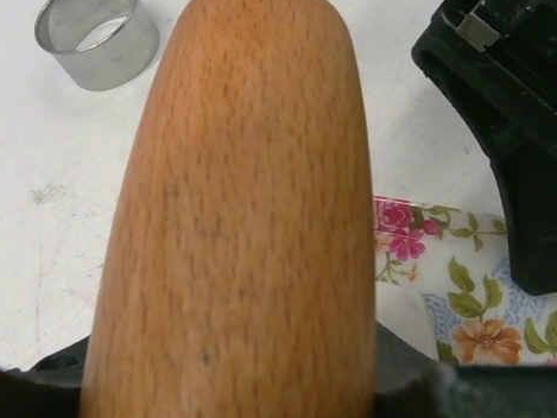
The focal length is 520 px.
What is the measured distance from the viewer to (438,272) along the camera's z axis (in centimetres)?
22.4

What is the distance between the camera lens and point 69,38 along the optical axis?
1.122 ft

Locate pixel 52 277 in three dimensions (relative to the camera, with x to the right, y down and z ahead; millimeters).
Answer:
(-120, 36, 272)

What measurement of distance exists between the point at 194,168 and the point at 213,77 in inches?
0.61

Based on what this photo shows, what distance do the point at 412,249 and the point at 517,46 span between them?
123 mm

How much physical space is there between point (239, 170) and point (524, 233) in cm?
14.3

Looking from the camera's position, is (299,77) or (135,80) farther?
(135,80)

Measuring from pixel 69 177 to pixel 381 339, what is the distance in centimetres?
26.0

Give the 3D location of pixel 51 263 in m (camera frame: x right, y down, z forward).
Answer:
(-0.122, 0.029, 0.276)

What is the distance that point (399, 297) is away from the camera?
223 millimetres

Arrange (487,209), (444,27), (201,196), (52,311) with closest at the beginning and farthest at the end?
(201,196)
(444,27)
(487,209)
(52,311)

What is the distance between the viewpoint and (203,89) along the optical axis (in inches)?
2.76

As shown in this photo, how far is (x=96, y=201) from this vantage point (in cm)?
28.8

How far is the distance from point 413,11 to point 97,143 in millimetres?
202

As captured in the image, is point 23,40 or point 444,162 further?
point 23,40

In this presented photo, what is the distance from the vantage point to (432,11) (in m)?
0.296

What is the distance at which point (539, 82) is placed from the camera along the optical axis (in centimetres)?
12.5

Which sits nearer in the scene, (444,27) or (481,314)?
(444,27)

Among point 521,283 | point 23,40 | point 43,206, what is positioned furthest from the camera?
point 23,40

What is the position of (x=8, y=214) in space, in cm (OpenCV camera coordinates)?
(-15.8, 0.3, 29.9)

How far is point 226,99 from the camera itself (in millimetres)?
69

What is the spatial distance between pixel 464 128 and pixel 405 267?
0.080m

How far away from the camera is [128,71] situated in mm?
321
